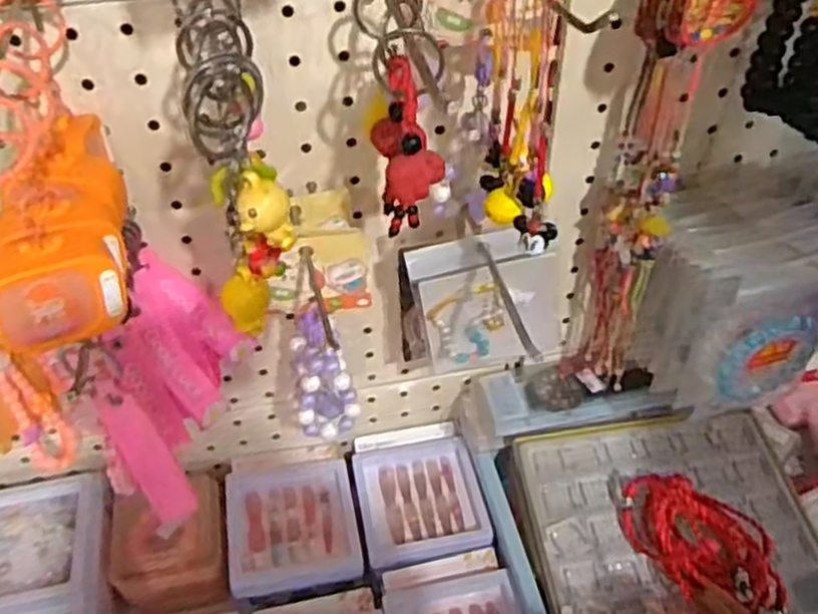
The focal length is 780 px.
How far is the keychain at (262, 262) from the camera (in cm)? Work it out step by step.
Opposite edges: (274, 178), (246, 335)
Actual span ≈ 6.2 cm
Span in pixels = √((274 - 246)² + (335 - 178)²) = 159 px
Depth = focal length × actual span / span in pixels = 780 × 6.2 / 159 = 30.4 cm
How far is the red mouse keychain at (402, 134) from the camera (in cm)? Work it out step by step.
Opposite edges: (389, 57), (420, 224)
Actual span ≈ 7.7 cm
Span in pixels = √((420 - 389)² + (224 - 57)²) = 170 px
Depth = focal length × actual span / span in pixels = 780 × 7.7 / 170 = 35.3 cm
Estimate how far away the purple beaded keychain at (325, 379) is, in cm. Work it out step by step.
Opposite edges: (312, 301), (332, 440)
Actual span ≈ 8.3 cm
Span in pixels = √((332 - 312)² + (440 - 301)²) = 140 px
Depth = focal length × actual span / span in pixels = 780 × 8.3 / 140 = 46.2 cm
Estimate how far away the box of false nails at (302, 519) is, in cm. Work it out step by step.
Opposite edges: (226, 539), (356, 522)
Actual span ≈ 9.4 cm
Span in pixels = √((356 - 226)² + (539 - 522)²) = 131 px
Depth = focal length × actual span / span in pixels = 780 × 9.4 / 131 = 56.0 cm
